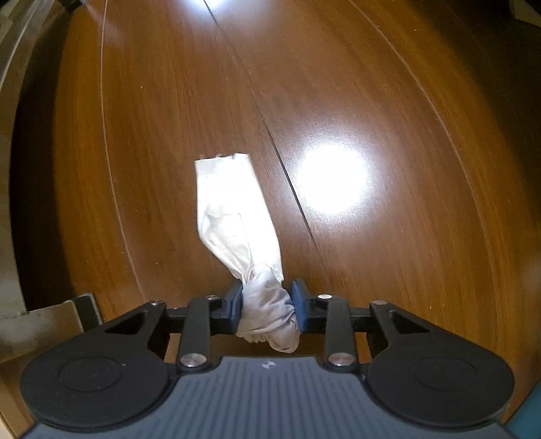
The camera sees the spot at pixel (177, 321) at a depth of 9.4 cm.
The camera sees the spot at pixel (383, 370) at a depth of 5.5 cm.
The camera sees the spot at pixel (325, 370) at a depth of 5.9 cm.
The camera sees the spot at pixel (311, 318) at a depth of 10.2 cm.
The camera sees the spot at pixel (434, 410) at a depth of 3.7 cm.
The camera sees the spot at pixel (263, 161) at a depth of 18.5 cm.
